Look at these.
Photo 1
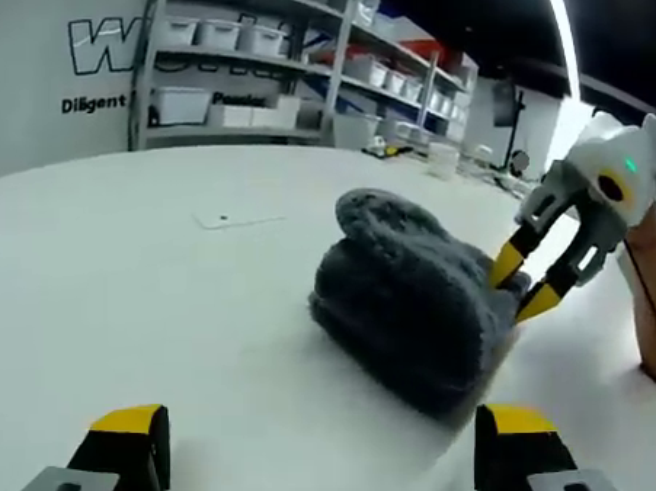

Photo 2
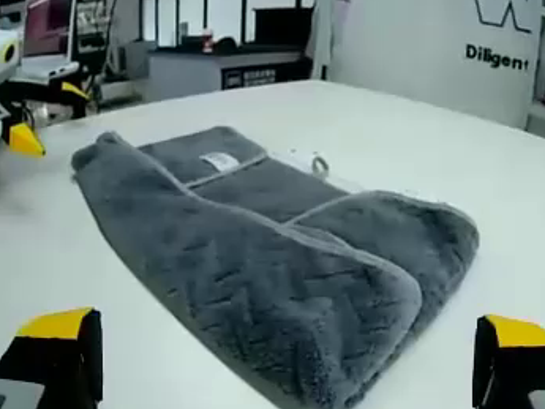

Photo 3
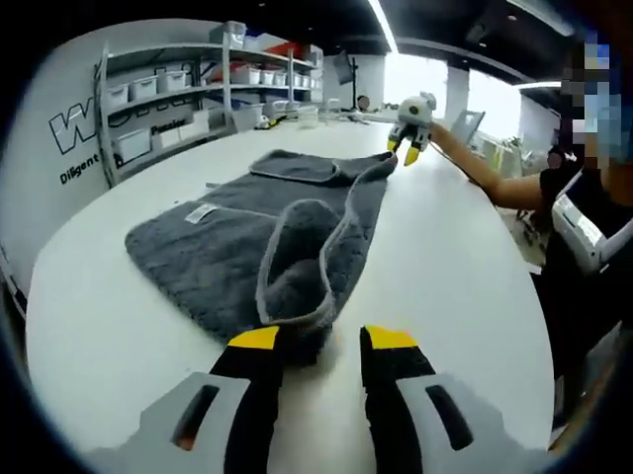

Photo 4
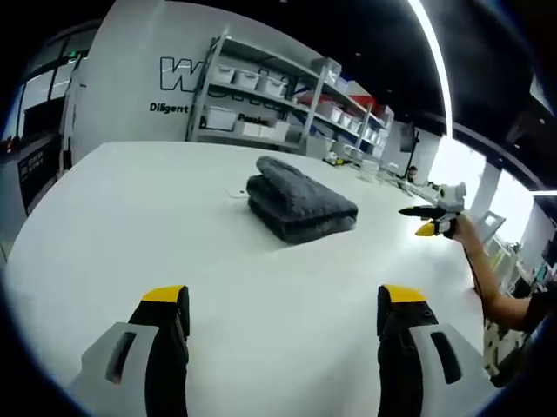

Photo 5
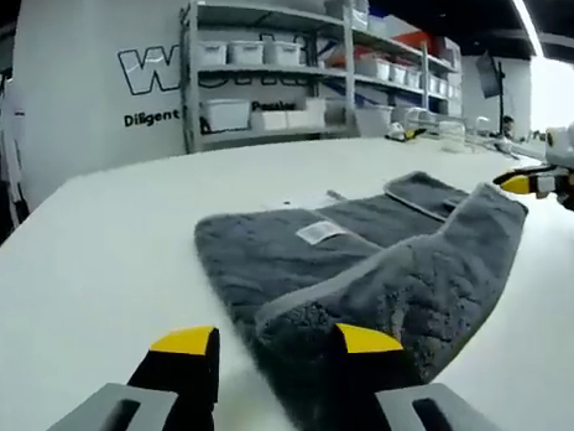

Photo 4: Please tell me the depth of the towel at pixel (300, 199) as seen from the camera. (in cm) 25.7 cm
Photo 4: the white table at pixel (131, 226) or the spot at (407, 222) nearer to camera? The white table at pixel (131, 226)
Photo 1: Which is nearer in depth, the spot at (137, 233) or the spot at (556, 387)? The spot at (556, 387)
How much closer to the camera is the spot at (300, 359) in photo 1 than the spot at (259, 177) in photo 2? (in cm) 22.0 cm
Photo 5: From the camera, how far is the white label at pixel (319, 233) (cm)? 26.6 cm
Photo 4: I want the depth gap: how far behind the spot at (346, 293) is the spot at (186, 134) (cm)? 191.4 cm
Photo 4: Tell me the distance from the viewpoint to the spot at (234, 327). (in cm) 13.0 cm
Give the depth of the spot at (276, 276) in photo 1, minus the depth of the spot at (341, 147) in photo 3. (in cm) -35.8 cm
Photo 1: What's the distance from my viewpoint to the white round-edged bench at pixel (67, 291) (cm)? 18.6 cm
